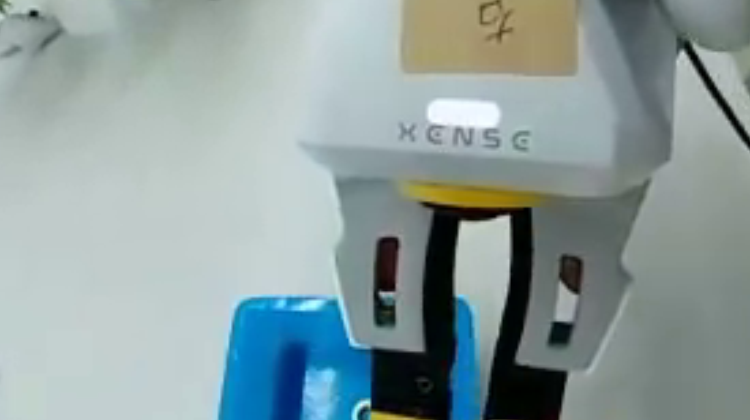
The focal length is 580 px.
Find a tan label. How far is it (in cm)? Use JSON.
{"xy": [511, 25], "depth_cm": 8.2}
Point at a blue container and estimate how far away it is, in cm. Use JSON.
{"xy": [293, 402], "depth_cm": 29.4}
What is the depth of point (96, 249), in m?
0.373
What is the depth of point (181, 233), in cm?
37.5
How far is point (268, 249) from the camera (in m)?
0.362
